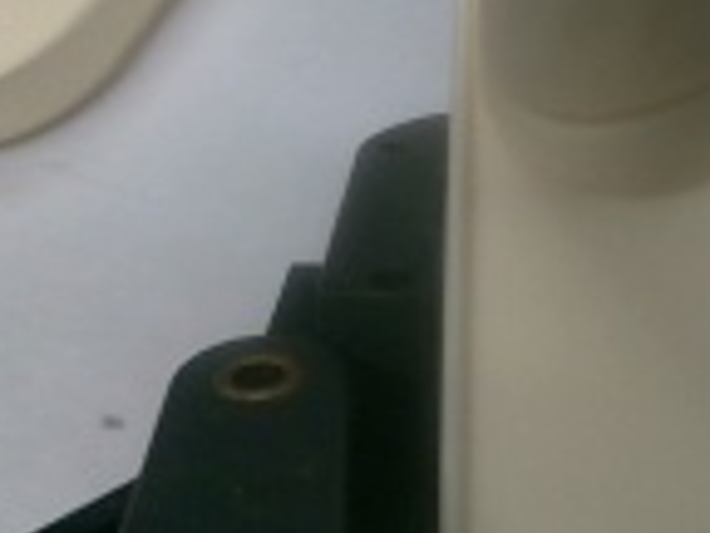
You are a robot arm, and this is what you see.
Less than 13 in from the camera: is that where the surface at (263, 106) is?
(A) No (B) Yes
(B) Yes
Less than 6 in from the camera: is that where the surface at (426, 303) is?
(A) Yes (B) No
(A) Yes
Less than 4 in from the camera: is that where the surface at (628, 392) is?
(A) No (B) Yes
(B) Yes
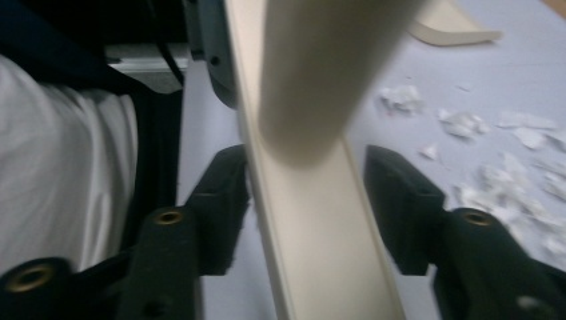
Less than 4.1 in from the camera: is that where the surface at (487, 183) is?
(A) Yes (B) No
(B) No
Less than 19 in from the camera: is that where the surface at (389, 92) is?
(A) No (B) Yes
(B) Yes
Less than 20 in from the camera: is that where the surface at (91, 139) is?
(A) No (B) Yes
(B) Yes
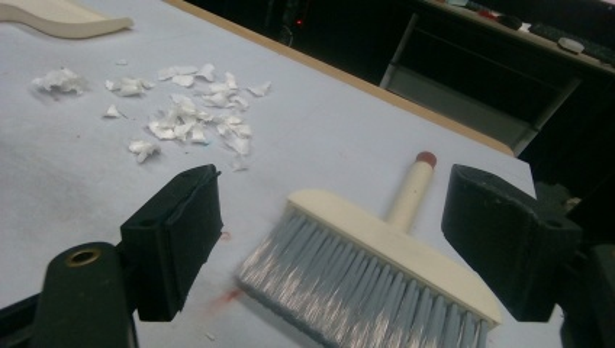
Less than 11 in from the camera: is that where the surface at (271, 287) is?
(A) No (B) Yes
(B) Yes
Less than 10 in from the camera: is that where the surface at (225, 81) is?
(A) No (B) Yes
(A) No
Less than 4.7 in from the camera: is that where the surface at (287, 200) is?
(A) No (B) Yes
(A) No
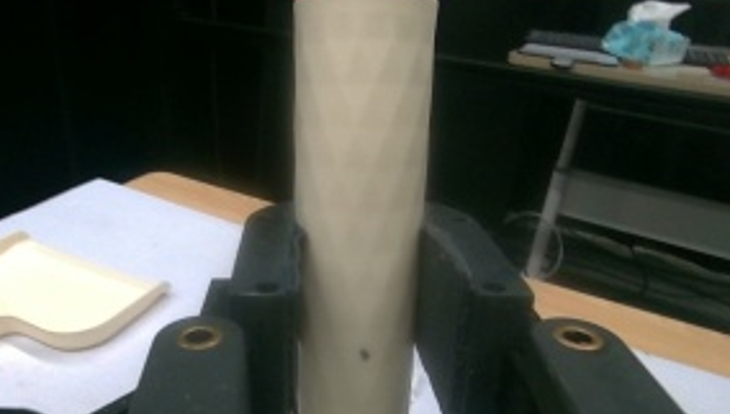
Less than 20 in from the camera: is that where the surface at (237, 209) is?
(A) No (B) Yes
(A) No
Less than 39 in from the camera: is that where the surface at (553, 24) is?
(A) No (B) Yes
(A) No
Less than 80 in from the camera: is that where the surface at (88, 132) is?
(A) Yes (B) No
(A) Yes
